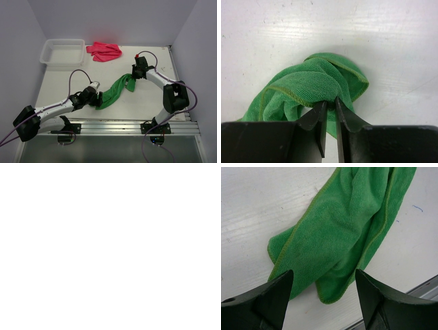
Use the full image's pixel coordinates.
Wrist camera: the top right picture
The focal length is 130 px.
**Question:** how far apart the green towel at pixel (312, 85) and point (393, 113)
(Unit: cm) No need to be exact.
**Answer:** around 14 centimeters

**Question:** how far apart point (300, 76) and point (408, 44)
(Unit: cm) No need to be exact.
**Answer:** around 14 centimeters

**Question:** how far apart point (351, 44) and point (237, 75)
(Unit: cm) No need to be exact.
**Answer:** around 21 centimeters

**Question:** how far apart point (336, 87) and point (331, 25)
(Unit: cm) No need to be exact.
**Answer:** around 9 centimeters

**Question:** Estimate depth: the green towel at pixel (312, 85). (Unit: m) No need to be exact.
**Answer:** around 0.14 meters

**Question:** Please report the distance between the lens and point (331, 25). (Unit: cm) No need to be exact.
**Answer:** around 18 centimeters

